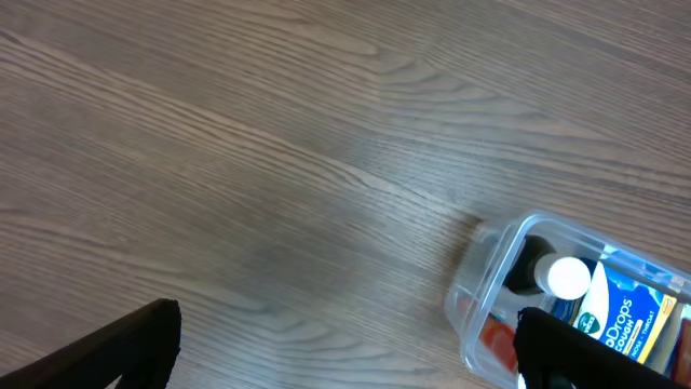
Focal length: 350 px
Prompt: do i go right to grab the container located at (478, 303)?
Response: yes

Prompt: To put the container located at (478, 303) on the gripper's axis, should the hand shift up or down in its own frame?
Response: down

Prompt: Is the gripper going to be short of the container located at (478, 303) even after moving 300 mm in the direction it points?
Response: no

